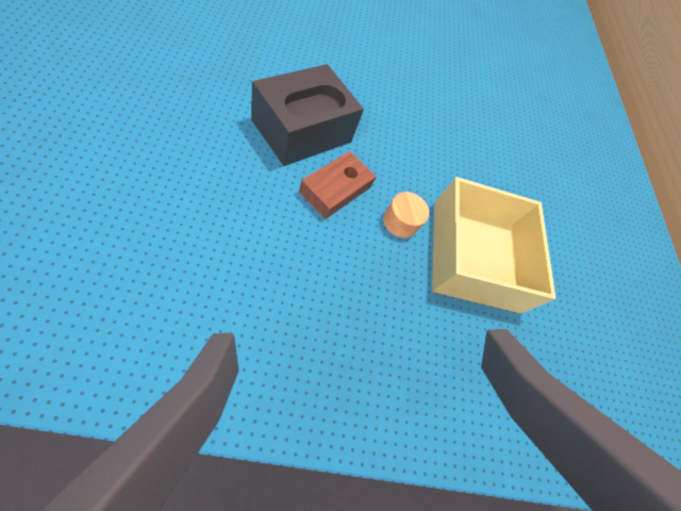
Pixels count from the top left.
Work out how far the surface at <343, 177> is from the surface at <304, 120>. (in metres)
0.067
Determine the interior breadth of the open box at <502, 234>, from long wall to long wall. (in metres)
0.096
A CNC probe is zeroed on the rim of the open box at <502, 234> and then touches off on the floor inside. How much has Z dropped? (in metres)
0.044
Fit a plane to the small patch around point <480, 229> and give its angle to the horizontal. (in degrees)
0
